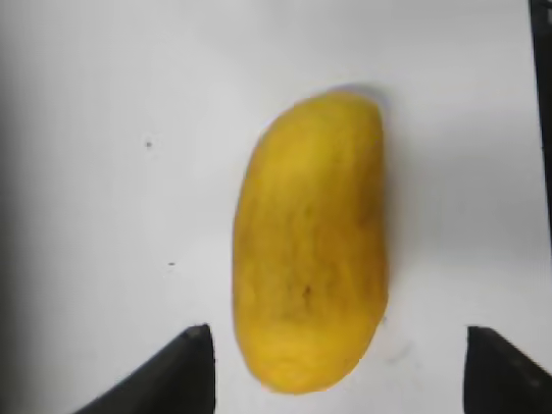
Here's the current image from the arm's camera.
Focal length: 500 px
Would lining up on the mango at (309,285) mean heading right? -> No.
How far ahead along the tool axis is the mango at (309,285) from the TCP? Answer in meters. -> About 0.070 m.
